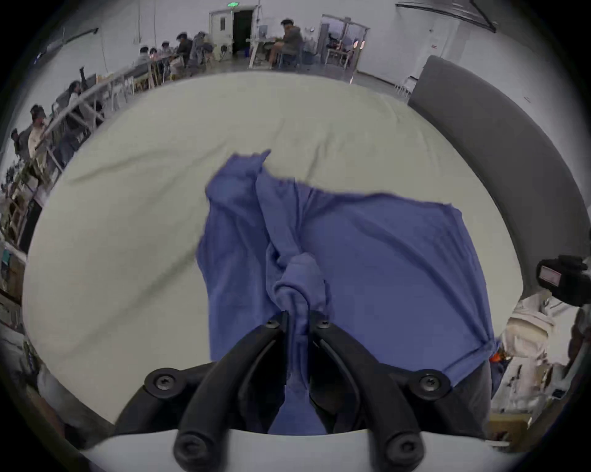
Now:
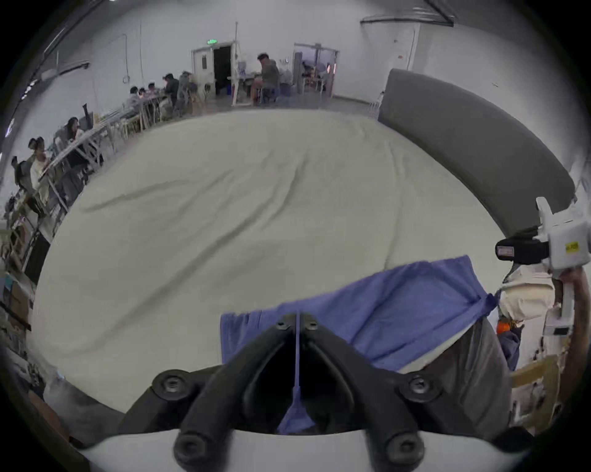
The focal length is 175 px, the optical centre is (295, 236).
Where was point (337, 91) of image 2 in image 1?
[361, 68]
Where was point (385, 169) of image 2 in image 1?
[420, 164]
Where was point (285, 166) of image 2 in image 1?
[305, 140]
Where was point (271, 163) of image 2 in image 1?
[286, 134]
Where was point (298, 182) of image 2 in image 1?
[319, 164]
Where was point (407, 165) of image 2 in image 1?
[440, 163]
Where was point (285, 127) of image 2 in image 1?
[306, 93]
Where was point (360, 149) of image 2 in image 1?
[393, 133]
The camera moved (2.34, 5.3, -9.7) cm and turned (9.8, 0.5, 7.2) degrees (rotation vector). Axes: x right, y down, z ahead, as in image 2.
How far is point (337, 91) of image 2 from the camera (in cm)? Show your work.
In image 1: (361, 68)
Lens distortion: too large to triangulate
Estimated depth ≈ 527.6 cm
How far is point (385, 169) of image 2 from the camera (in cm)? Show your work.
In image 1: (420, 164)
Lens distortion: too large to triangulate
Estimated depth ≈ 54.4 cm
